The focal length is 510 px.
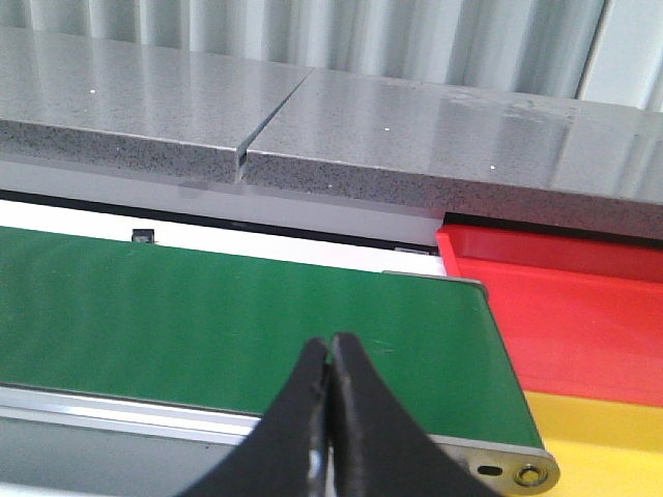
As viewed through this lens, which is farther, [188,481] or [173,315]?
[173,315]

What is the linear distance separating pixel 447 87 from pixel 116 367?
0.892m

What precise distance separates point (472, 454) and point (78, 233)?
1.493 ft

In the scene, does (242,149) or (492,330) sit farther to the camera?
(242,149)

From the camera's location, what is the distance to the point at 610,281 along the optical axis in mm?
553

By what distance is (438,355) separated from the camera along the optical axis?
0.991ft

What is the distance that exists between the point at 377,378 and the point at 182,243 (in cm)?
47.3

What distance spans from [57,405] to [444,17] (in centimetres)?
96.4

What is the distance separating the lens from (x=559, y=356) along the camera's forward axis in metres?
0.428

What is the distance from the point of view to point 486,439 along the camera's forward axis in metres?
0.248

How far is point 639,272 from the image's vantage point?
553 mm

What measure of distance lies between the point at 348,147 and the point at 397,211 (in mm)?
93

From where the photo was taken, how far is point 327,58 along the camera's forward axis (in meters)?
1.050

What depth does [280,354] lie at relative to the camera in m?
0.289

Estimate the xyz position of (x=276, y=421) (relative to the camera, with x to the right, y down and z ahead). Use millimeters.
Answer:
(-8, 28, 79)

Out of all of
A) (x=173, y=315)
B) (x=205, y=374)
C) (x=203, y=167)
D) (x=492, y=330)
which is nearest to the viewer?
(x=205, y=374)

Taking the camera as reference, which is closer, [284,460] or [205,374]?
[284,460]

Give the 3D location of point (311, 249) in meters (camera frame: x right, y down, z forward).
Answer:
(-0.019, 0.014, 0.556)

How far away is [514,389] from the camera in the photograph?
0.284 metres

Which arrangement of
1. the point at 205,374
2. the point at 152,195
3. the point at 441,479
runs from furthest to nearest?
the point at 152,195 → the point at 205,374 → the point at 441,479

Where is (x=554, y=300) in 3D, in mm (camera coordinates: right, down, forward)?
(223, 63, 506)

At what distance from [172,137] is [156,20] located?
635 mm

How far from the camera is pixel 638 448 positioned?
1.107 ft
